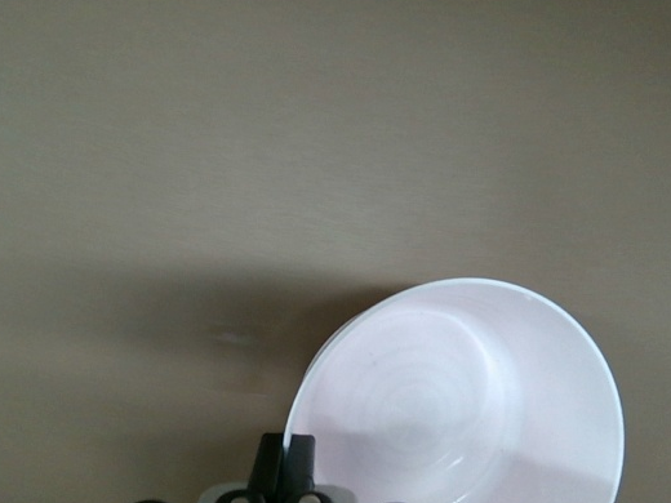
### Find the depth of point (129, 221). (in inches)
Maybe 7.6 in.

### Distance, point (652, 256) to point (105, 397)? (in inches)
About 9.1 in.

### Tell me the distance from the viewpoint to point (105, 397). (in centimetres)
Maybe 19.5 cm.

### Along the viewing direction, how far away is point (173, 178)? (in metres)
Looks like 0.195 m.

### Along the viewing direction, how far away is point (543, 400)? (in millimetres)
Somewhere near 187 mm.

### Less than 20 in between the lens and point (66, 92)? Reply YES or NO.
YES.

